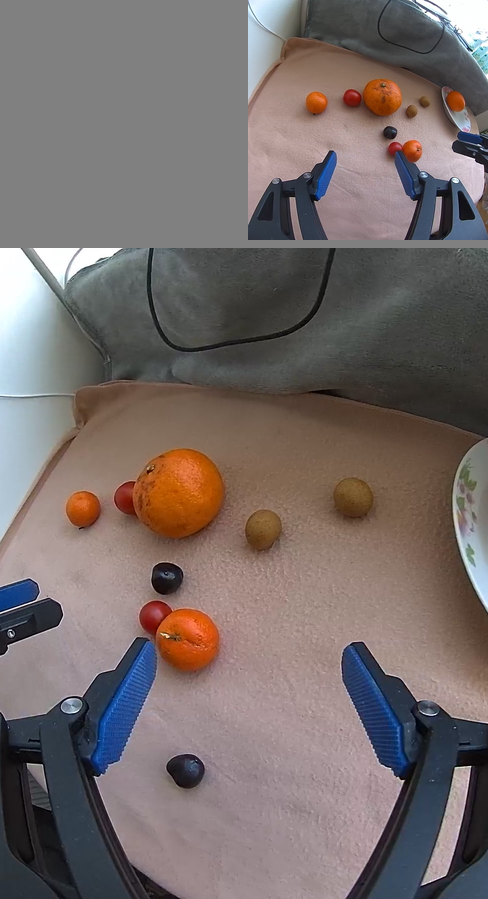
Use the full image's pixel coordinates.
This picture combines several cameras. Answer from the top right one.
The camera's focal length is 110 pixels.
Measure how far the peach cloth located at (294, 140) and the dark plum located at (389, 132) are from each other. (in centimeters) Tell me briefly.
approx 15.6 centimeters
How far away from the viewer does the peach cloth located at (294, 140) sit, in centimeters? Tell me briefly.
Estimated at 14.6 centimeters.
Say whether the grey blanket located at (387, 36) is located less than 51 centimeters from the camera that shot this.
yes
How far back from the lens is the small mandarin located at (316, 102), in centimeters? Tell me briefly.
Roughly 15.9 centimeters.
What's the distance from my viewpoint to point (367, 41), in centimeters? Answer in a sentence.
I'd say 24.3 centimeters.
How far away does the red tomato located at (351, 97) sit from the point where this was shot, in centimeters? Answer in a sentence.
I'd estimate 19.0 centimeters.
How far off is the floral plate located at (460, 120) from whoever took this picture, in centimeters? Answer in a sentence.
I'd estimate 31.1 centimeters.
